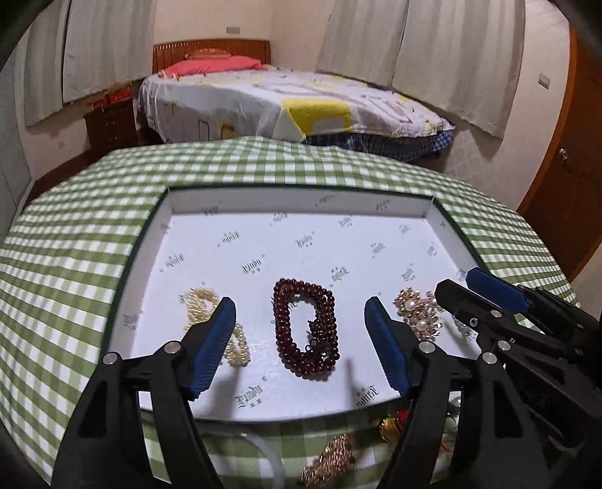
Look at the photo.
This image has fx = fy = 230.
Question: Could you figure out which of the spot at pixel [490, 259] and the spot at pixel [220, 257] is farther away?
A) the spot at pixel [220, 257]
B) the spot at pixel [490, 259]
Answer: B

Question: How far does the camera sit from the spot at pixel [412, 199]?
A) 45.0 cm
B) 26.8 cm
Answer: B

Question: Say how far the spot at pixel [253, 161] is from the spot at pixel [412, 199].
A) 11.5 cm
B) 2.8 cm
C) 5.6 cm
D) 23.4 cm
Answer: D

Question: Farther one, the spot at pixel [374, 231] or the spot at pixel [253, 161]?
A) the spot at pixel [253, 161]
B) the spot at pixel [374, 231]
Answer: A

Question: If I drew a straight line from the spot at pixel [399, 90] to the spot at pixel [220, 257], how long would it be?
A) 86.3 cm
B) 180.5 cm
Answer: B

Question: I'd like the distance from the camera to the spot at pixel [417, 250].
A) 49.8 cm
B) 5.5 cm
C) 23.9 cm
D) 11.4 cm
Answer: C

